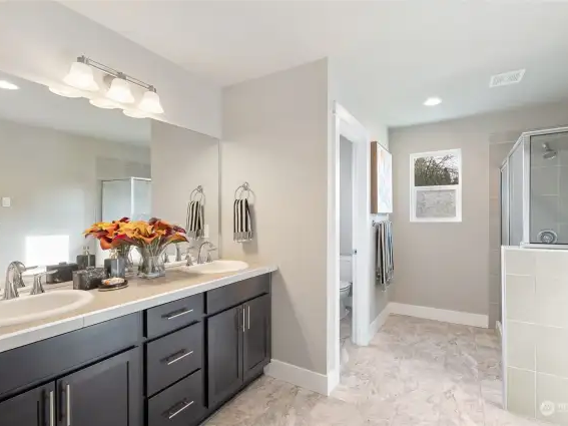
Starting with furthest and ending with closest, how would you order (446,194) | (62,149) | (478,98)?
(446,194)
(478,98)
(62,149)

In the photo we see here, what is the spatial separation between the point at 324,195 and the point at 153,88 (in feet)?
4.50

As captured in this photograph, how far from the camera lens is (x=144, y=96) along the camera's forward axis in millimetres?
2003

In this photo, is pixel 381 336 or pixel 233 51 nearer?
pixel 233 51

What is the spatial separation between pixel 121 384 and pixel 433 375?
86.9 inches

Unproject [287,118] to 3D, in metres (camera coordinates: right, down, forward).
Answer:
(0.03, -0.72, 2.31)

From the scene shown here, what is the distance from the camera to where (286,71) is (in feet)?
7.60

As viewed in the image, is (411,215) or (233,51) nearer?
(233,51)

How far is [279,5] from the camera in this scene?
5.25 feet

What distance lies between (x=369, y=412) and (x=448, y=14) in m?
2.43

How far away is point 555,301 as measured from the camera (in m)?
1.79

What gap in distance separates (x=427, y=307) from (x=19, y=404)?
3.76 metres

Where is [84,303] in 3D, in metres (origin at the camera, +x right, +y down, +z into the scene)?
(-0.87, 0.39, 1.35)

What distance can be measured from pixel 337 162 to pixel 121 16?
5.21ft

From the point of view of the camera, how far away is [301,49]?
6.66ft

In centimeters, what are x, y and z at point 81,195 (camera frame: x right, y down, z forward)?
(-120, -10, 184)

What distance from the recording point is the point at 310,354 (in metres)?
2.20

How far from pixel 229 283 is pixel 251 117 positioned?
1.35 meters

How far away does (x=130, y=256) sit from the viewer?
2126 mm

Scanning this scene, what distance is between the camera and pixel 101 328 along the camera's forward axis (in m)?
1.29

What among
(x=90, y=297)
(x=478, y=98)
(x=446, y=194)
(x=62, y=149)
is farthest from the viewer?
(x=446, y=194)

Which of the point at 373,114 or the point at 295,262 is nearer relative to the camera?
the point at 295,262

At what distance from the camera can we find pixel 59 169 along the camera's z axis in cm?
176
